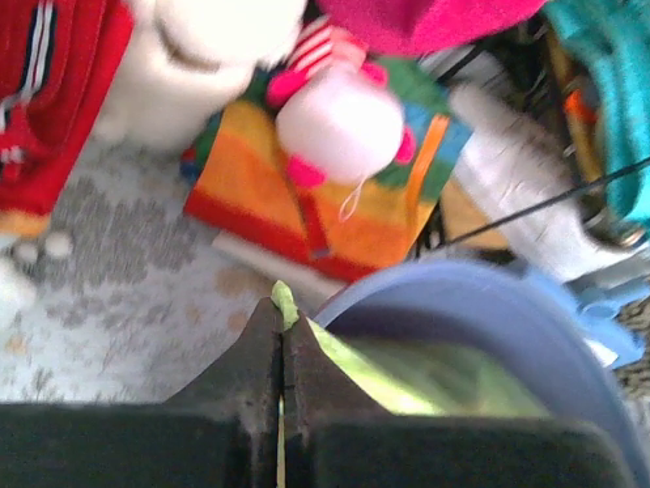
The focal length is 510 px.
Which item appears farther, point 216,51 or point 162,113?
point 162,113

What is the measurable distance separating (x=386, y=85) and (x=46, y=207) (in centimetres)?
38.3

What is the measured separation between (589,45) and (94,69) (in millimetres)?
429

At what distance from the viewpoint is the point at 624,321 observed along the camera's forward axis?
73.7 cm

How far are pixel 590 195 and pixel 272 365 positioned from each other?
595 millimetres

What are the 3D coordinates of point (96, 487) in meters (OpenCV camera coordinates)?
(-0.014, 0.015, 0.030)

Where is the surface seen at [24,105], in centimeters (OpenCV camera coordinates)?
(-17.9, -8.3, 29.2)

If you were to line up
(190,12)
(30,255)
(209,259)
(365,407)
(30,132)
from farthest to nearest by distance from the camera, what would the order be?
(209,259) → (30,255) → (190,12) → (30,132) → (365,407)

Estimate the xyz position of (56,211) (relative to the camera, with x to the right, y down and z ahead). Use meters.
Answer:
(-0.232, -0.028, 0.423)

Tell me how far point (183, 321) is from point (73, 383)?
0.106 metres

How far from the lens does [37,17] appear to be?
32.9 centimetres

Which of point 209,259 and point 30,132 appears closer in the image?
point 30,132

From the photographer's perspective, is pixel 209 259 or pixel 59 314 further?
pixel 209 259

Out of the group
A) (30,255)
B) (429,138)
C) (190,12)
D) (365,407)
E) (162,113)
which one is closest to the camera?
(365,407)

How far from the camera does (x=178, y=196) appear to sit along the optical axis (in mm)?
485

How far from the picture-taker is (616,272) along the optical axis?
63.2 centimetres

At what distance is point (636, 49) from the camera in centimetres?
46.8

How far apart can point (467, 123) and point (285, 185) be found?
0.262m

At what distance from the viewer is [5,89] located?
0.304 m

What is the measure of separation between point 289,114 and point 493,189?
277 mm

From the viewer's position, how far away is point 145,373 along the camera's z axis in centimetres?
42.1

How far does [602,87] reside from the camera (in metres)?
0.465

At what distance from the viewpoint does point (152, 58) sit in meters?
0.398
